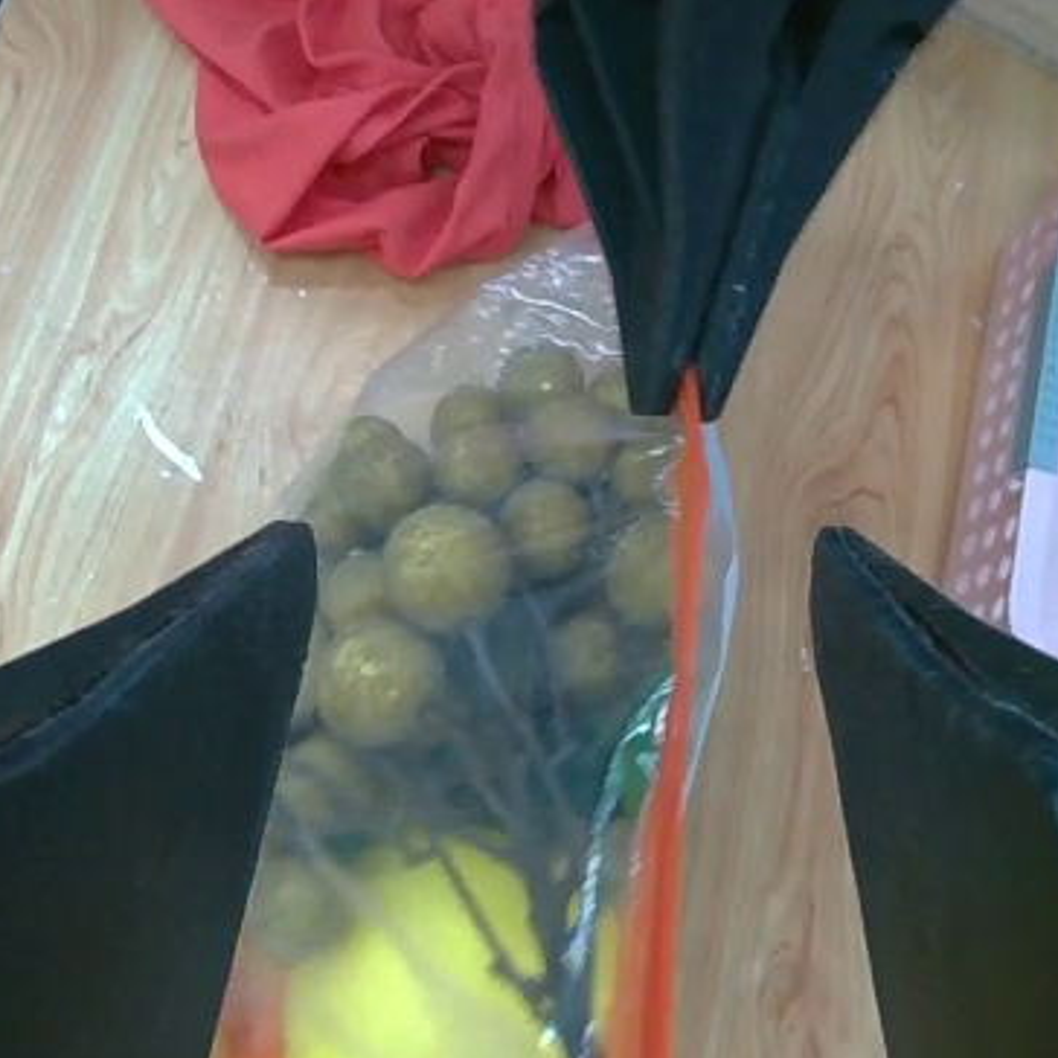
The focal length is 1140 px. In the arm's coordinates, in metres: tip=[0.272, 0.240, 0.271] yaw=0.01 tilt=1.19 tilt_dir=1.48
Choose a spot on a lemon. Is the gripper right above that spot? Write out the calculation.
Lemon: pixel (405, 1024)
Spot straight below the gripper: (465, 635)
Offset right in the image ≈ -0.007 m
Offset up in the image ≈ -0.079 m
Image right, in the arm's axes = (cos(yaw), sin(yaw)) = (cos(0.01), sin(0.01)) = (1.000, 0.010)
Image up, in the arm's axes = (-sin(yaw), cos(yaw)) = (-0.010, 1.000)
Move = offset right · image right + offset up · image up = -0.007 · (1.000, 0.010) + (-0.079) · (-0.010, 1.000) = (-0.006, -0.079) m
Goal = tip + move = (0.272, 0.240) + (-0.006, -0.079) = (0.266, 0.161) m
Length of the move = √((-0.006)² + (-0.079)²) = 0.079 m
Lined up (within 0.02 m)? 0.079 ≥ 0.02, so no
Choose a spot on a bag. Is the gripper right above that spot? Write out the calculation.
Bag: pixel (463, 902)
Spot straight below the gripper: (465, 635)
Offset right in the image ≈ 0.003 m
Offset up in the image ≈ -0.054 m
Image right, in the arm's axes = (cos(yaw), sin(yaw)) = (cos(0.01), sin(0.01)) = (1.000, 0.010)
Image up, in the arm's axes = (-sin(yaw), cos(yaw)) = (-0.010, 1.000)
Move = offset right · image right + offset up · image up = 0.003 · (1.000, 0.010) + (-0.054) · (-0.010, 1.000) = (0.004, -0.054) m
Goal = tip + move = (0.272, 0.240) + (0.004, -0.054) = (0.276, 0.186) m
Length of the move = √(0.004² + (-0.054)²) = 0.054 m
Lined up (within 0.02 m)? 0.054 ≥ 0.02, so no
